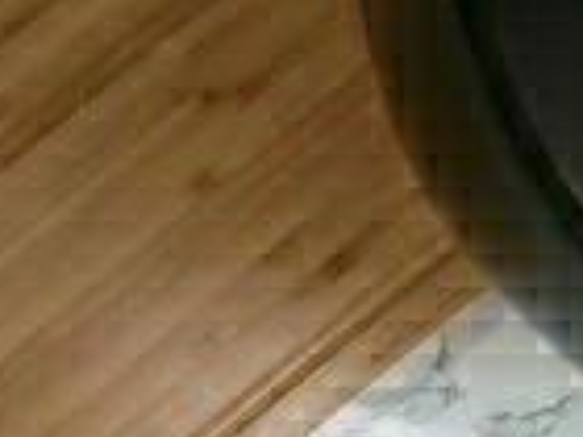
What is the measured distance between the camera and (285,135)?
44.5cm

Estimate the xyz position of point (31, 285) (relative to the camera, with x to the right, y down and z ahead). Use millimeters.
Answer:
(-89, 23, 435)

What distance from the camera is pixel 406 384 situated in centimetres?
45.5

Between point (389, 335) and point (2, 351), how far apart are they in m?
0.13

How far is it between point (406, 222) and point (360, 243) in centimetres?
1.7

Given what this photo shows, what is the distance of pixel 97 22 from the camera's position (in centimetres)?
44.7

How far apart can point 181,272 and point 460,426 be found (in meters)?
0.11

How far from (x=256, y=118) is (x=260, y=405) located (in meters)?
0.10

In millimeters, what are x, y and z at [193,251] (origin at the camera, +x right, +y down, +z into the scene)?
(-33, 11, 439)

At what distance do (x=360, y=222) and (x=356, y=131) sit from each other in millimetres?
32

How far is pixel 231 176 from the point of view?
442 millimetres

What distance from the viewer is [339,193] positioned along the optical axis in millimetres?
443

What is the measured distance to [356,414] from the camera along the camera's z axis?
17.83 inches

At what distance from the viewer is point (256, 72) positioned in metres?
0.45

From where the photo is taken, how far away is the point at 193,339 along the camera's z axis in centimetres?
43.5

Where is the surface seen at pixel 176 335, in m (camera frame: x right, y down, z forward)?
(-0.039, 0.040, 0.435)

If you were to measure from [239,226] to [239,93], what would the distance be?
47 millimetres

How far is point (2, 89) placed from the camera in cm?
44.3
